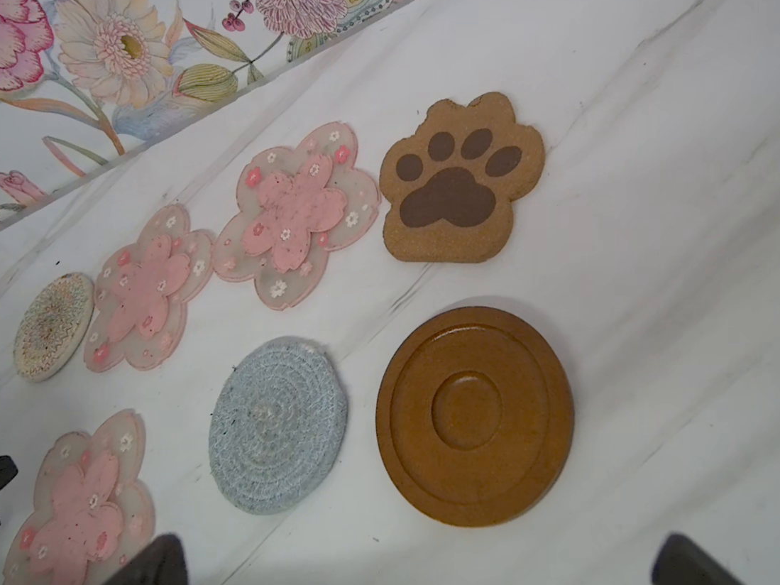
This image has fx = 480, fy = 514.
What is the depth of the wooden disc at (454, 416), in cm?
26.6
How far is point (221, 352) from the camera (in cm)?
36.2
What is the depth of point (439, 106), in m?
0.352
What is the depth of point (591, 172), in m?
0.286
